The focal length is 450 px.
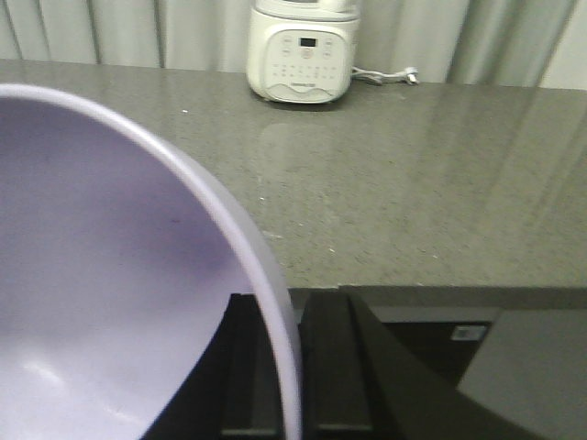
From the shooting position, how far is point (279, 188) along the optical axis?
0.665 m

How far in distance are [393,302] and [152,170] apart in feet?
1.527

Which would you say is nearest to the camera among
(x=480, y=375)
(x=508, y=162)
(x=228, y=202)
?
(x=228, y=202)

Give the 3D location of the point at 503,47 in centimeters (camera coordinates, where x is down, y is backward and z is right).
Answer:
(-36.5, -105.3, 48.8)

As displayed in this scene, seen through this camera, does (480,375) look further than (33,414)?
Yes

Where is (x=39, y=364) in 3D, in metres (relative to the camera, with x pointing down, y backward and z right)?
(0.056, -0.162, -0.089)

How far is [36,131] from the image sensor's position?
0.121 meters

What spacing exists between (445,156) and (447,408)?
0.761 m

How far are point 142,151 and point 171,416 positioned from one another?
0.077 m

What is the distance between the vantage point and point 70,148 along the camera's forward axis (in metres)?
0.129

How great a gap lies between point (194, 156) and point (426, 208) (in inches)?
14.24

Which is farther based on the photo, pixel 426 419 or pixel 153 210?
pixel 153 210

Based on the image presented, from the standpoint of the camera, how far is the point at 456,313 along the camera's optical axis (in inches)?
22.97

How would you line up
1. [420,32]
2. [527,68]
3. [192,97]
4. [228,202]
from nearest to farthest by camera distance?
[228,202] → [192,97] → [420,32] → [527,68]

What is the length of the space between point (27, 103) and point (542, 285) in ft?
1.914

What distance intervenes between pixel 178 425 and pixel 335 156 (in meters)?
0.698

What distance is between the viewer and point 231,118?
0.829 m

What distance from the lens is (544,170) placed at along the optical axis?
0.769 m

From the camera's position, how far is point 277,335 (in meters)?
0.087

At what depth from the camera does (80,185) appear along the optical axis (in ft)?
0.464

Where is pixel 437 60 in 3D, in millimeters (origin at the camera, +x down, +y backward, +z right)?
(-328, -1033, 330)

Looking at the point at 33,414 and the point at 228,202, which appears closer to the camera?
the point at 228,202

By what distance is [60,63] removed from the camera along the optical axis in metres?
0.969
